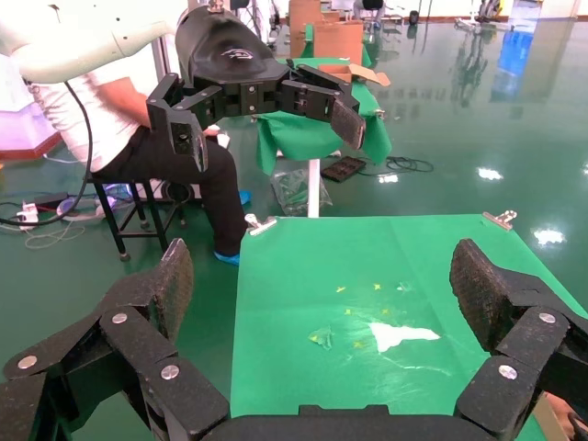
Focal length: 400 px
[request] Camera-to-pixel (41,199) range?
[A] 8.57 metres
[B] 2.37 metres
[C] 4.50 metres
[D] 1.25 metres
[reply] [B]
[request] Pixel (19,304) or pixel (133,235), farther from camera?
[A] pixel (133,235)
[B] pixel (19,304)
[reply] [A]
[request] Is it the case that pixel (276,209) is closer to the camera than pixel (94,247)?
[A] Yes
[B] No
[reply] [B]
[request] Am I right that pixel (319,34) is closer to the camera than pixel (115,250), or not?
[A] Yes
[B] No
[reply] [B]
